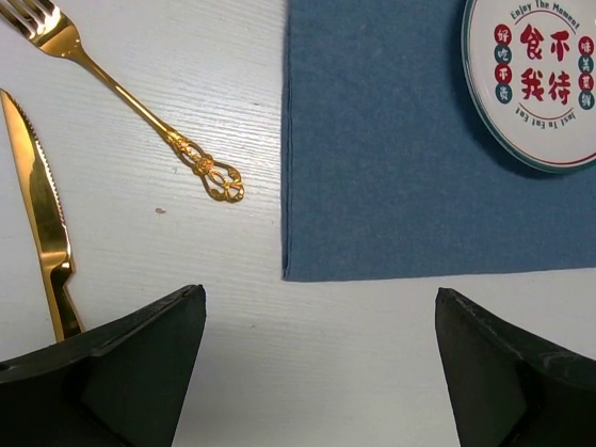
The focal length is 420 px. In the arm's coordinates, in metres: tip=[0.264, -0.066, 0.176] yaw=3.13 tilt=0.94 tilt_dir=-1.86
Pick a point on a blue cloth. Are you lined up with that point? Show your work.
Blue cloth: at (401, 187)
Where the gripper would land, going straight down: (248, 272)
Offset right in the image: about 0.121 m
Offset up in the image: about 0.066 m
Image right, in the arm's axes = (cos(yaw), sin(yaw)) = (cos(3.13), sin(3.13)) = (-1.000, 0.012)
Image up, in the arm's axes = (-sin(yaw), cos(yaw)) = (-0.012, -1.000)
Move = offset right * image right + offset up * image up = 0.121 * (-1.000, 0.012) + 0.066 * (-0.012, -1.000) = (-0.122, -0.065) m
Target = tip + move = (0.264, -0.066) + (-0.122, -0.065) = (0.142, -0.131) m
Distance to move = sqrt((-0.122)^2 + (-0.065)^2) = 0.138 m
Lined up (within 0.02 m)? 0.138 >= 0.02, so no
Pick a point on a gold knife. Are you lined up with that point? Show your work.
Gold knife: at (38, 191)
Where the gripper would land, going straight down: (248, 272)
Offset right in the image: about -0.132 m
Offset up in the image: about 0.052 m
Image right, in the arm's axes = (cos(yaw), sin(yaw)) = (cos(3.13), sin(3.13)) = (-1.000, 0.012)
Image up, in the arm's axes = (-sin(yaw), cos(yaw)) = (-0.012, -1.000)
Move = offset right * image right + offset up * image up = -0.132 * (-1.000, 0.012) + 0.052 * (-0.012, -1.000) = (0.131, -0.054) m
Target = tip + move = (0.264, -0.066) + (0.131, -0.054) = (0.395, -0.120) m
Distance to move = sqrt(0.131^2 + (-0.054)^2) = 0.142 m
Lined up (within 0.02 m)? 0.142 >= 0.02, so no
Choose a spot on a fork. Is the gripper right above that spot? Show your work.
Fork: at (36, 18)
Where the gripper would land, going straight down: (248, 272)
Offset right in the image: about -0.131 m
Offset up in the image: about 0.158 m
Image right, in the arm's axes = (cos(yaw), sin(yaw)) = (cos(3.13), sin(3.13)) = (-1.000, 0.012)
Image up, in the arm's axes = (-sin(yaw), cos(yaw)) = (-0.012, -1.000)
Move = offset right * image right + offset up * image up = -0.131 * (-1.000, 0.012) + 0.158 * (-0.012, -1.000) = (0.129, -0.160) m
Target = tip + move = (0.264, -0.066) + (0.129, -0.160) = (0.393, -0.226) m
Distance to move = sqrt(0.129^2 + (-0.160)^2) = 0.206 m
Lined up (within 0.02 m)? 0.206 >= 0.02, so no
